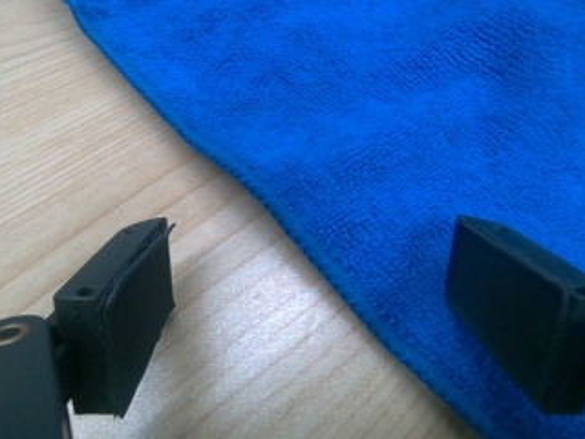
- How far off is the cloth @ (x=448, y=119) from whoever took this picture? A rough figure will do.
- Estimated at 0.11 meters.
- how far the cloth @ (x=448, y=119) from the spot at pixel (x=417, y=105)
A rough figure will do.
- About 0.01 meters apart.
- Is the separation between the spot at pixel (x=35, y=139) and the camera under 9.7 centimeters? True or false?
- False.
